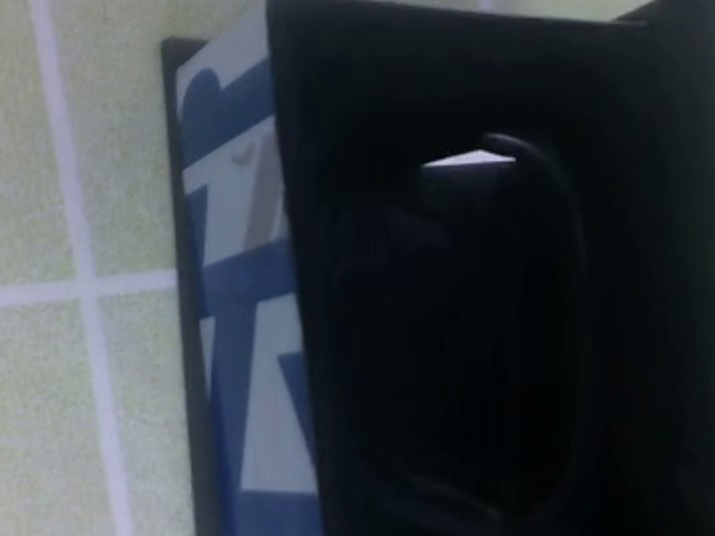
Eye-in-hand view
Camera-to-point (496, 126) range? 17.2 cm, roughly.
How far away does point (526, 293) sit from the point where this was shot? Roughly 17.7 cm.
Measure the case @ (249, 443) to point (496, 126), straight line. It's about 5.7 cm.
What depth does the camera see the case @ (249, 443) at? Depth: 16.3 cm.
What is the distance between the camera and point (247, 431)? Estimated at 16.4 cm.
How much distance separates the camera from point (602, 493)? Maybe 17.4 cm.
